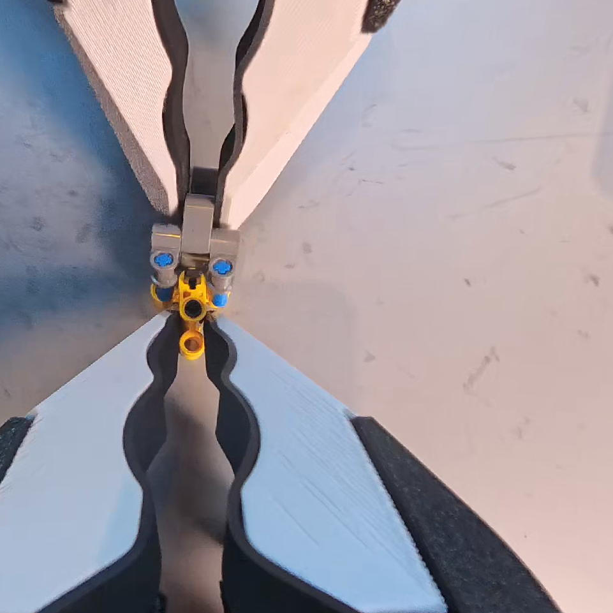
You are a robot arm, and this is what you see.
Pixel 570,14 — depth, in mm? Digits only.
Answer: 223
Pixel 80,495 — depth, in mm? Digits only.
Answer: 70
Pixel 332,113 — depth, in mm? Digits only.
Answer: 187
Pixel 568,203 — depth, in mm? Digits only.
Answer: 201
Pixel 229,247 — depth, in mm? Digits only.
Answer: 140
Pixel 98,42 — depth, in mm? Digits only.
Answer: 108
